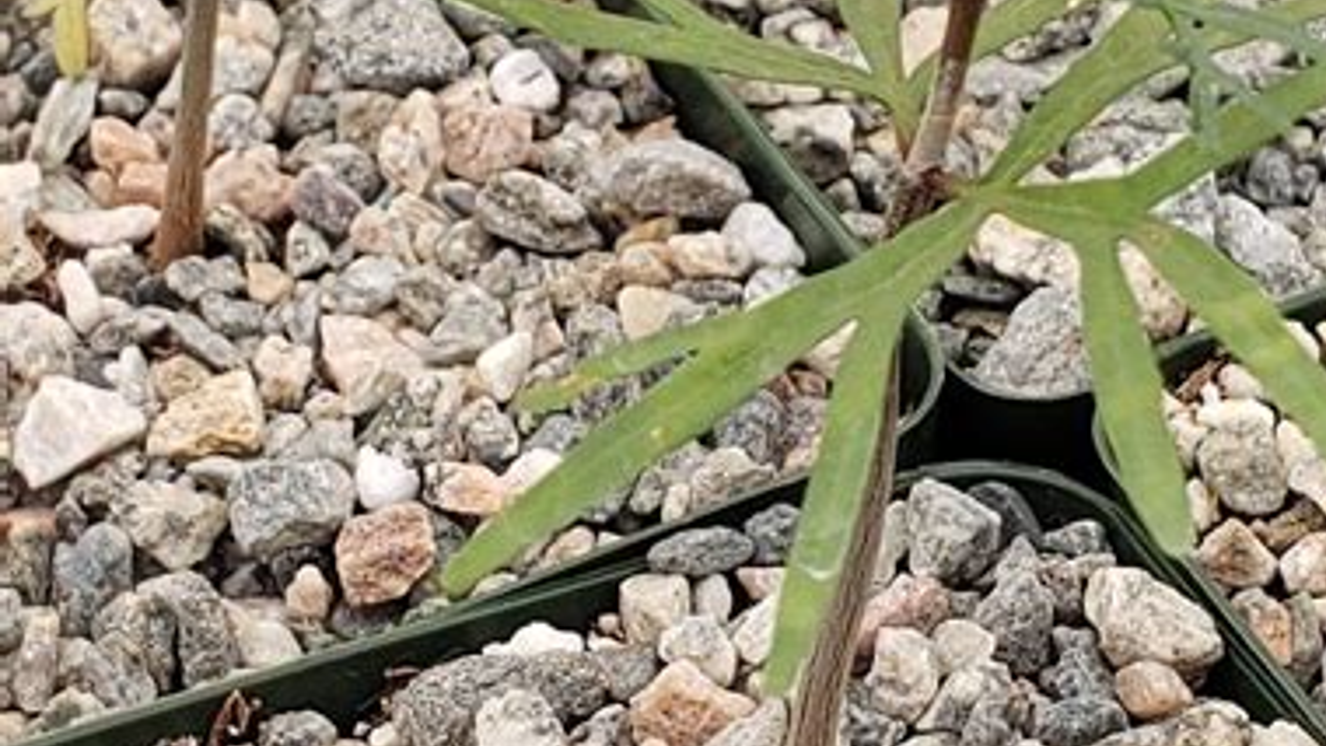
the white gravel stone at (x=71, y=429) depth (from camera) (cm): 48.1
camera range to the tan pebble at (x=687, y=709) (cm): 44.6
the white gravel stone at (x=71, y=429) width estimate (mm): 9
